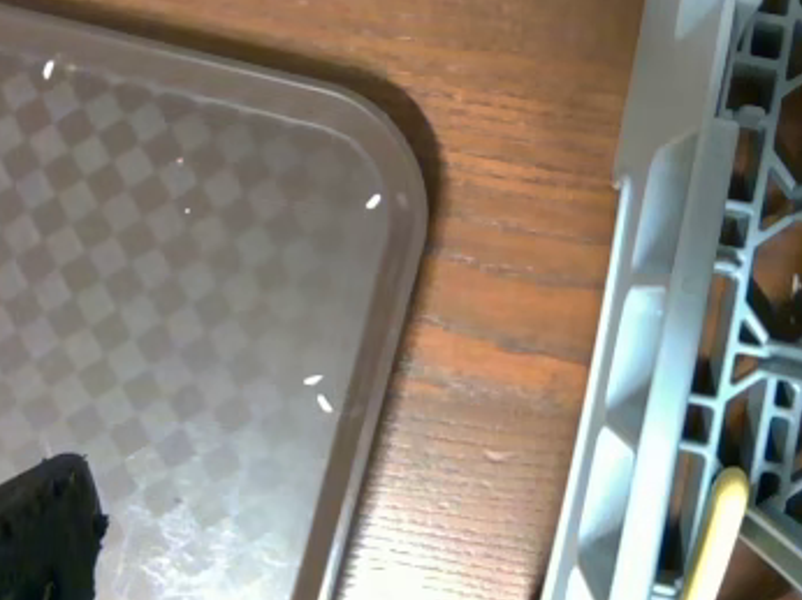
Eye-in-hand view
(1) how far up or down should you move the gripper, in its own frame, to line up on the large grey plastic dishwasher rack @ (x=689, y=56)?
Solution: up: 1.3 in
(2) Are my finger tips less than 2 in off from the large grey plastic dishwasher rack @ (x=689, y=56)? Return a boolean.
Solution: false
